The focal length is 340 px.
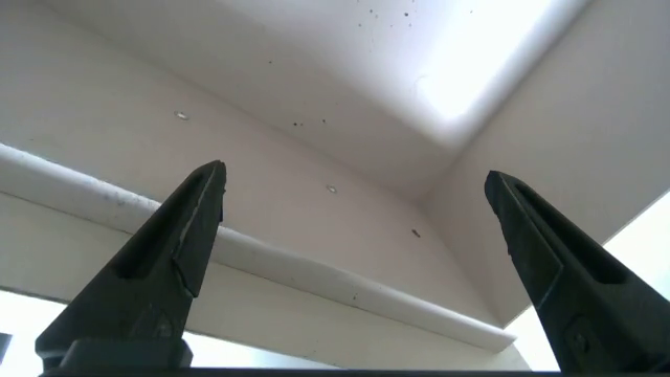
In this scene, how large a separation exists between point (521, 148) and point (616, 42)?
0.077 m

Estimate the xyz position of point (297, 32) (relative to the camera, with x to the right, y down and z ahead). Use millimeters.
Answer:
(-23, -104, 230)

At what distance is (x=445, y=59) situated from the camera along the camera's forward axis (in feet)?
0.836

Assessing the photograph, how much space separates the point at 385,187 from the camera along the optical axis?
11.52 inches

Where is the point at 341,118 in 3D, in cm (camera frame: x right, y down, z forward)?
(0.7, -5.3, 26.4)

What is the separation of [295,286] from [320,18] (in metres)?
0.175

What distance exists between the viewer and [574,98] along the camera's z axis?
0.210 metres

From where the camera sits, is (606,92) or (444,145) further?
(444,145)

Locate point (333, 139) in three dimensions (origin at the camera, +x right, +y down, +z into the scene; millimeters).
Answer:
(1, -37, 269)

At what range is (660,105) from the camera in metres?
0.168

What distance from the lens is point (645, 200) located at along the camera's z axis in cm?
16.1

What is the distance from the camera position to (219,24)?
0.724ft

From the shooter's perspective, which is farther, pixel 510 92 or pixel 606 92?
pixel 510 92

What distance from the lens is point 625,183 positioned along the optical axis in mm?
170

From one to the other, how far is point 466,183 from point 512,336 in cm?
11.2

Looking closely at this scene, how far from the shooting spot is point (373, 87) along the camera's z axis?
10.15 inches

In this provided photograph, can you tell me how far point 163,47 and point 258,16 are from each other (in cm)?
6.5

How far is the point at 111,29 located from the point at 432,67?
21.8cm

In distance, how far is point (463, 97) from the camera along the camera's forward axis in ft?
0.882

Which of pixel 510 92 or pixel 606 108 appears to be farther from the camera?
pixel 510 92

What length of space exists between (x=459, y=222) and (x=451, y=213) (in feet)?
0.040
